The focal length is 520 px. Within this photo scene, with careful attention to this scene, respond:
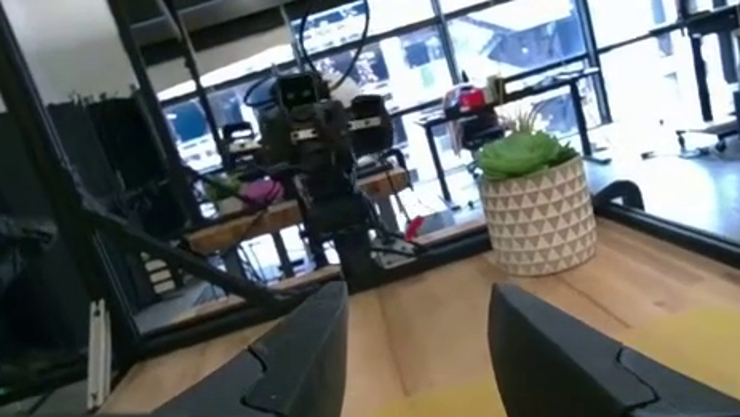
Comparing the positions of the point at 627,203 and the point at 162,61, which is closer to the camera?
the point at 627,203

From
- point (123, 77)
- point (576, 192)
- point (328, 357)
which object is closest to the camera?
point (328, 357)

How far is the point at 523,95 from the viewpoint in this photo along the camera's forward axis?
4.72 metres

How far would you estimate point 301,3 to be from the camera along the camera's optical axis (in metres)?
4.74

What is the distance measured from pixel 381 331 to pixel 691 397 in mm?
567

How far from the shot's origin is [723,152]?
3773mm

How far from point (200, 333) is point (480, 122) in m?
3.90

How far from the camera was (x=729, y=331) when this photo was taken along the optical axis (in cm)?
34.0

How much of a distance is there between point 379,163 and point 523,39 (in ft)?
15.25

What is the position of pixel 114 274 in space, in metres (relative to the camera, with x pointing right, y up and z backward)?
(-0.366, -0.094, -0.747)

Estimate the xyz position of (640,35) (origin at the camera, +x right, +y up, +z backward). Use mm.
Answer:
(2415, 1541, -4624)

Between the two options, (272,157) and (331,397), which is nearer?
(331,397)

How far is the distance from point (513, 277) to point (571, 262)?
72mm

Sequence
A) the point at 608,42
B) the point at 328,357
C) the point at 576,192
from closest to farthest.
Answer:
the point at 328,357 → the point at 576,192 → the point at 608,42

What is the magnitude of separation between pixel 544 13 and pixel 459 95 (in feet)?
4.20

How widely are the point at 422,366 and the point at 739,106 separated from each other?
379.8cm

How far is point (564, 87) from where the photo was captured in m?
4.68

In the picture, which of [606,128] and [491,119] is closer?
[491,119]

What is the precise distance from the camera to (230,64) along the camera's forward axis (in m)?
4.74

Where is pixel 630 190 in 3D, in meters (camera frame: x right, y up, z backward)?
(0.387, 0.026, -0.765)

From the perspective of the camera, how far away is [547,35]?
4.77 m

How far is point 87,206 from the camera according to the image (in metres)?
0.72

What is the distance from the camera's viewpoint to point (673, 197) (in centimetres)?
326.7
